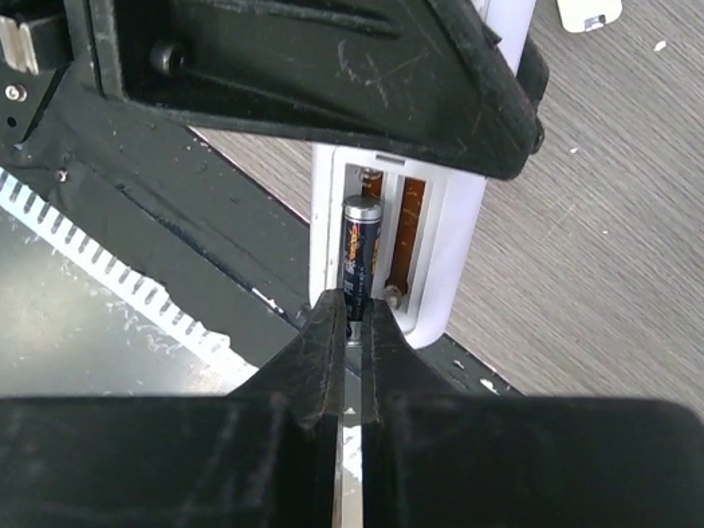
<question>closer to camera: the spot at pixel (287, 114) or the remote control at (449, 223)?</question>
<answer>The spot at pixel (287, 114).</answer>
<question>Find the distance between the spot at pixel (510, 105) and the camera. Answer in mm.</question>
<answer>95 mm.</answer>
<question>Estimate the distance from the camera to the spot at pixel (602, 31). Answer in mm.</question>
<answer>246 mm.</answer>
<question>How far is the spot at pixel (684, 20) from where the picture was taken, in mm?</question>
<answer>238 mm.</answer>
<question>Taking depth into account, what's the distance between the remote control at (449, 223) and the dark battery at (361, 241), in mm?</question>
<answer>23 mm.</answer>
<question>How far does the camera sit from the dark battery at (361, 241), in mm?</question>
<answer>132 mm.</answer>
